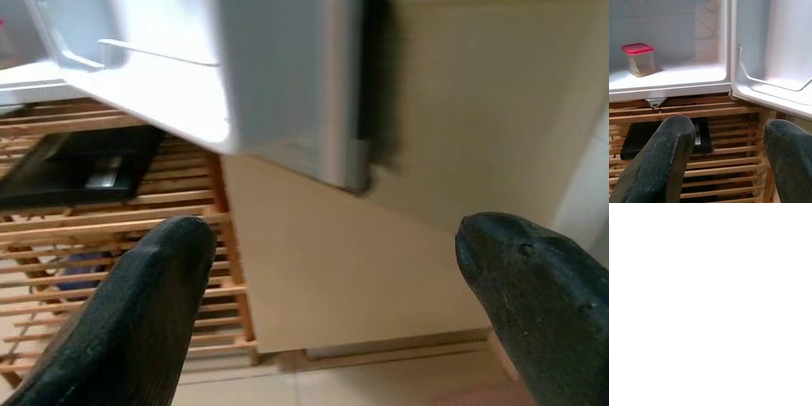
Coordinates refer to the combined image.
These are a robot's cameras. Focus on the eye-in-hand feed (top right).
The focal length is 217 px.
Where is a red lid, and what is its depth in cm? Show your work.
Position in the image: (637, 48)
Opposite edges: (623, 50), (651, 46)
Size in pixels = √((651 - 623)² + (50 - 46)²) = 28 px
Real size ≈ 6.8 cm
Depth = focal length · real size / size in pixels = 217 · 6.8 / 28 = 52.7 cm
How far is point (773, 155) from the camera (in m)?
0.093
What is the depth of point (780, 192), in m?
0.086
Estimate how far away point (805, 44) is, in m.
0.337
